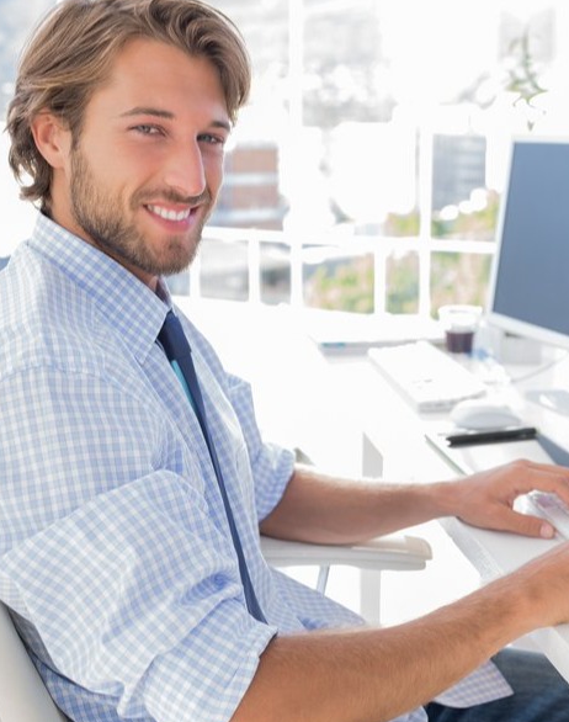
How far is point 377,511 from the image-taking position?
1.59m

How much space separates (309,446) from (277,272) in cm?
357

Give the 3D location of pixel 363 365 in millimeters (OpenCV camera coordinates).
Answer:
(160, 9, 2366)

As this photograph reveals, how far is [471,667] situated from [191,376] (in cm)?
43

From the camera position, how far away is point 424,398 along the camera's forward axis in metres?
1.97

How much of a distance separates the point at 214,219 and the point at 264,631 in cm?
605

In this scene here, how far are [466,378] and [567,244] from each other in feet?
0.98

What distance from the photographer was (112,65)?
1.31m

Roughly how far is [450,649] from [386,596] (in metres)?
1.76

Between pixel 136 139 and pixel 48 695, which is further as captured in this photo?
pixel 136 139

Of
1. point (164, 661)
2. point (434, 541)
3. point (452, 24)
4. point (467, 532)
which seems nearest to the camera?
point (164, 661)

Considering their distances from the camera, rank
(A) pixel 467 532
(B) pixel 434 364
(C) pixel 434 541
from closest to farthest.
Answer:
(A) pixel 467 532 < (B) pixel 434 364 < (C) pixel 434 541

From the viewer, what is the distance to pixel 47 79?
1336mm

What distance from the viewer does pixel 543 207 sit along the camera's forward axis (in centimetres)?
205

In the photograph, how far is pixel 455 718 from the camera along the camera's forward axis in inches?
56.8

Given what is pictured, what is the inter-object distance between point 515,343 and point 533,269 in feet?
0.84

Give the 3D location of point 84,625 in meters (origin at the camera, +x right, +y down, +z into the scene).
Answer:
(-0.16, 0.22, 0.97)

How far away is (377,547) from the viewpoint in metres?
1.56

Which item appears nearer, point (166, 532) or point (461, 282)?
point (166, 532)

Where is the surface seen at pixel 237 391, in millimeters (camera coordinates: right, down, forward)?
(-64, 41, 1587)

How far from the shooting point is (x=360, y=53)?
6.56m

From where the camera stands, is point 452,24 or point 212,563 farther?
point 452,24

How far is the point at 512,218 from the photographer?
84.6 inches
